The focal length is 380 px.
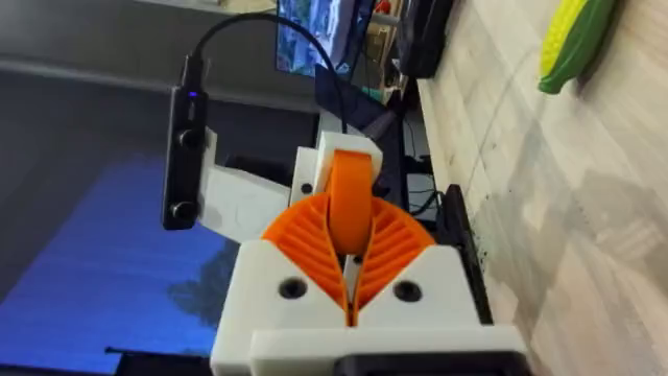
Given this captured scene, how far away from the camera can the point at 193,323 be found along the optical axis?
212.4cm

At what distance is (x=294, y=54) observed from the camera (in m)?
1.466

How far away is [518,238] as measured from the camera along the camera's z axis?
0.325 m

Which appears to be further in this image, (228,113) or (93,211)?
(228,113)

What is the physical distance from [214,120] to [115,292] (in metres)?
1.423

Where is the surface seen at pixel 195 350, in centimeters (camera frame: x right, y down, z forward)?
(-76.5, 90.0, 204.3)

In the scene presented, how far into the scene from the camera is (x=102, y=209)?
244.3 cm

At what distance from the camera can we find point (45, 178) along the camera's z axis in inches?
99.24

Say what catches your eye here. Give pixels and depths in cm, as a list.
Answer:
- smooth orange blade [350,204]: 14.5 cm

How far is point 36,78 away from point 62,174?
3.427 feet

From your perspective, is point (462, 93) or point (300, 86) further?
point (300, 86)

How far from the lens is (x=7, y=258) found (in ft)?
7.239

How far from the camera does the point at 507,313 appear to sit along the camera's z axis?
32.6 centimetres

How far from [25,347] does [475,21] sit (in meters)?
2.546

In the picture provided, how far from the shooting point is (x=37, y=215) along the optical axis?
2.369 m

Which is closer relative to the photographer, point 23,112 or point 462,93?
point 462,93

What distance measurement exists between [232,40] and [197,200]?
2.858 m

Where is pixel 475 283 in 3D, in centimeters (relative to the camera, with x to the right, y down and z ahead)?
(13.4, 9.9, 37.5)
